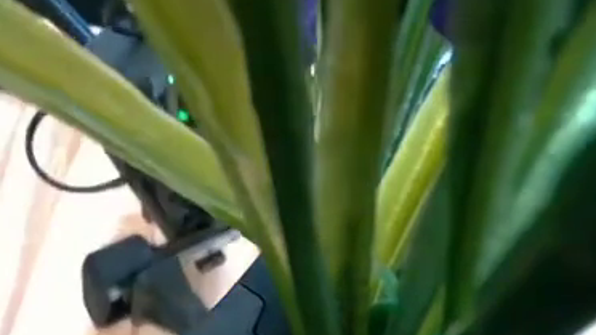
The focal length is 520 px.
What's the camera's distance to the spot at pixel [404, 324], in centimeters? Roughly is fine. Spell it out. seven centimetres
What's the camera's distance to the spot at pixel [101, 183], in centimeters? Roughly is fine. Spell it out. forty-eight centimetres
What's the camera's distance to the spot at pixel [53, 189], in centimeters? Roughly is fine. Spell it out. forty-six centimetres
What's the camera's distance to the spot at pixel [117, 213], in centimeters? Roughly is fine. Spell it out. forty-six centimetres
What's the camera's distance to the spot at pixel [396, 322], in centimeters? Roughly is fine. Spell it out. seven centimetres
What's the camera's distance to the spot at pixel [95, 292], in centimeters? Roughly is fine. Spell it out. thirty-one centimetres
camera to the spot at pixel [465, 292] distance pls
(in centimeters) Roughly is fine. Spell it out. seven centimetres
Estimate how far the spot at pixel [101, 183] lies from the spot at pixel [117, 213] in the physical scene. (in centimeters) Roughly is fine. Spell it out. four centimetres
